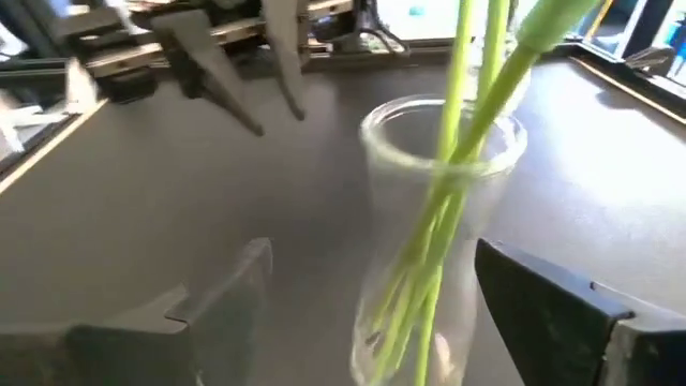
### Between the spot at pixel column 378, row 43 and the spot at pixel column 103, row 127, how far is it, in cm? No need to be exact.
About 41 cm

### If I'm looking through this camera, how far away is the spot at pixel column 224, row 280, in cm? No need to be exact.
About 8 cm

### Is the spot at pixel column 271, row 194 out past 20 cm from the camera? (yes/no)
Yes

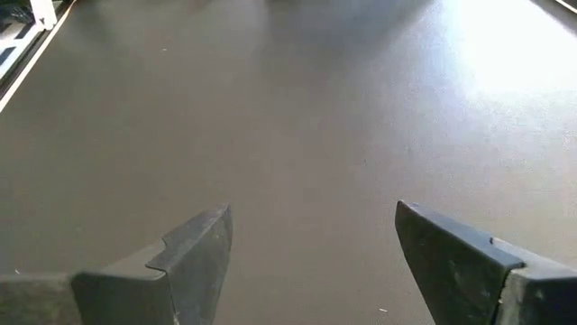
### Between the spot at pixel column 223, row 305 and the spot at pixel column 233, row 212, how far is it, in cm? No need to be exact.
About 7 cm

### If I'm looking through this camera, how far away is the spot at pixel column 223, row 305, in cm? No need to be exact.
About 19 cm

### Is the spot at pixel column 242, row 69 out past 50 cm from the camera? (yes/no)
No

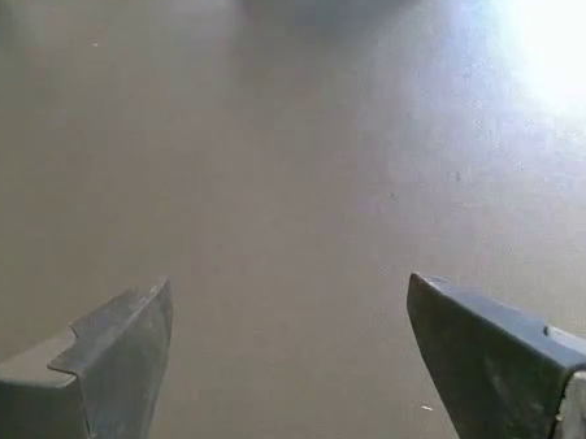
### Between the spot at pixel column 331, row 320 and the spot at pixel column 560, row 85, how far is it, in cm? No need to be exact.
About 23 cm

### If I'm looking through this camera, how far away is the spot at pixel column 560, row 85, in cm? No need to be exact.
About 30 cm

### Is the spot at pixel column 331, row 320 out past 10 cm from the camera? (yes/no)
Yes

